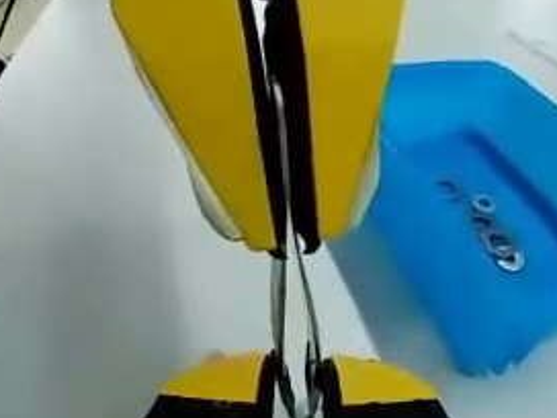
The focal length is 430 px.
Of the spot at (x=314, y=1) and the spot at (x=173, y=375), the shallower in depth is the spot at (x=314, y=1).
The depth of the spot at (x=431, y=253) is 164 millimeters.
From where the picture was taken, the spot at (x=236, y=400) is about 85 millimeters away.
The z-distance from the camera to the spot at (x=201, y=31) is 63 millimeters.
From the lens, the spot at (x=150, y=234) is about 208 millimeters away.
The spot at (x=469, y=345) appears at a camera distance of 147 millimeters.
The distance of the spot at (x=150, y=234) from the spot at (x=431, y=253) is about 131 millimeters.
